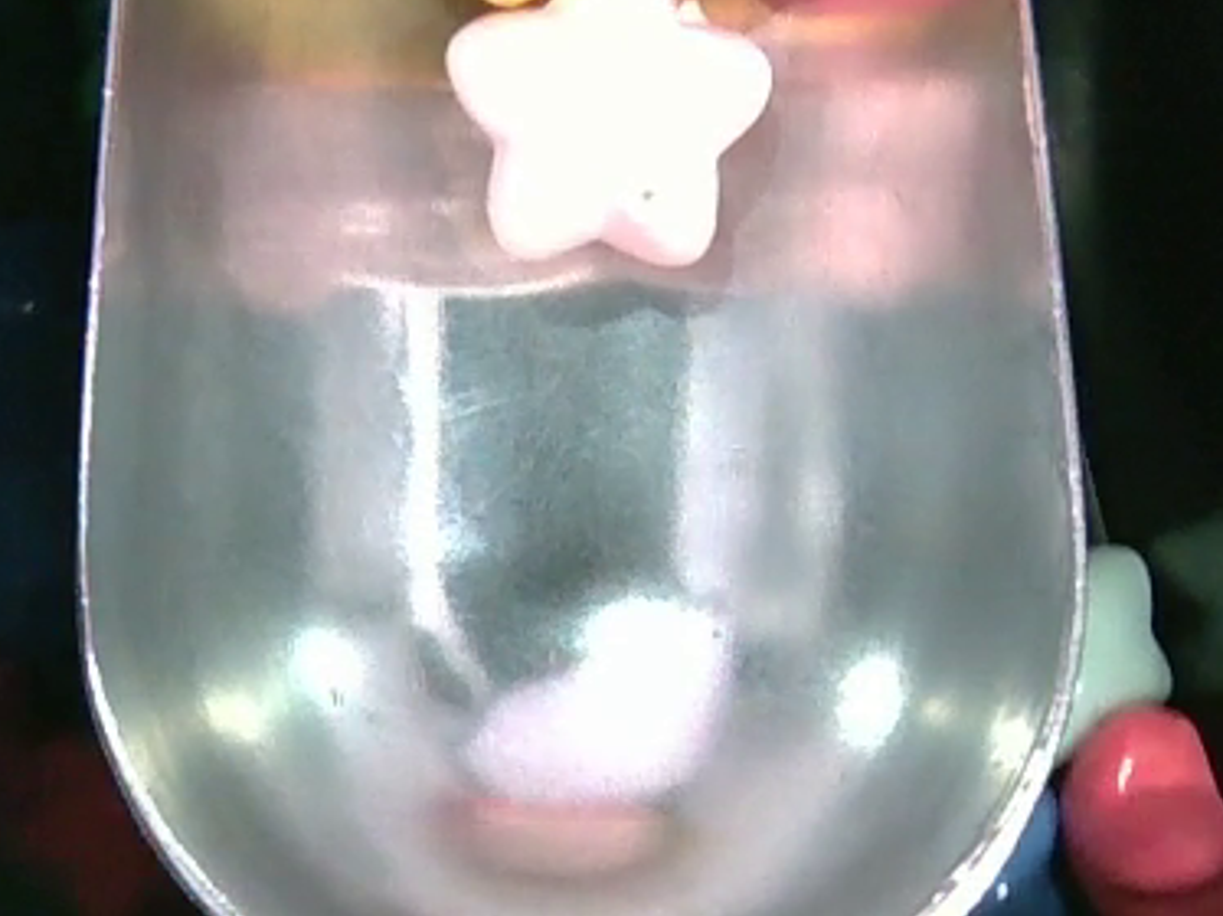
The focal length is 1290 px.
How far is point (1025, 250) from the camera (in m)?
0.080
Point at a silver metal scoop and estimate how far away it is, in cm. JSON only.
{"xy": [586, 629], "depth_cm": 8.7}
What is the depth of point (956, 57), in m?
0.084
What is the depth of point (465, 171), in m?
0.092
